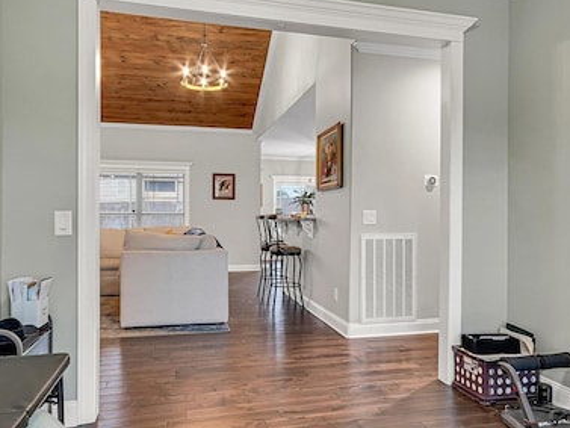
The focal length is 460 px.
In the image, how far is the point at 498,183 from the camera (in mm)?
3172

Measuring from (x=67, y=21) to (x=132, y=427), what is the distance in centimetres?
221

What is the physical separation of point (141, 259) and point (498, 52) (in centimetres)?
357

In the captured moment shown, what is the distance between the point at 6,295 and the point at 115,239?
483cm

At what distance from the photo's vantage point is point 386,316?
14.4 ft

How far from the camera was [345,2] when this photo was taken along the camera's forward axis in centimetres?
283

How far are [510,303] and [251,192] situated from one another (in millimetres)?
6526

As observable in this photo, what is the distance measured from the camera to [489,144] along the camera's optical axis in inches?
124

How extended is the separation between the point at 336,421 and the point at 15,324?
5.58 feet

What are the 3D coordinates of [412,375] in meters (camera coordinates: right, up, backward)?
(0.90, -1.15, -3.30)

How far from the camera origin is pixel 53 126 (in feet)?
8.19

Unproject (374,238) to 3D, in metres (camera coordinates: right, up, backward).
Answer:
(0.84, -0.23, -4.34)

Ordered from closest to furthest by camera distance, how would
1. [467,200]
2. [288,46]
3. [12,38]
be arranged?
[12,38] → [467,200] → [288,46]

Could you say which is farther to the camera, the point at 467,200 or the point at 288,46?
the point at 288,46

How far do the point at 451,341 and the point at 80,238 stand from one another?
241cm

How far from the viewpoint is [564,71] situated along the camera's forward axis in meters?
2.69

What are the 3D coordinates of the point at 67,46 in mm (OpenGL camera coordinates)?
(-1179, 911, -2505)

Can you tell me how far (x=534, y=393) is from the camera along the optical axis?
275 cm

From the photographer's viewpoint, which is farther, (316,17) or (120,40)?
(120,40)

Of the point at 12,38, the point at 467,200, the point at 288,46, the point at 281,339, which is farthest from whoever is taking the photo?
the point at 288,46

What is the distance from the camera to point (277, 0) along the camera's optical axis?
273cm

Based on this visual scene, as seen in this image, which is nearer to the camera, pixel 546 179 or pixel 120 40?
pixel 546 179

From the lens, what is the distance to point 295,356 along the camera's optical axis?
12.2 feet
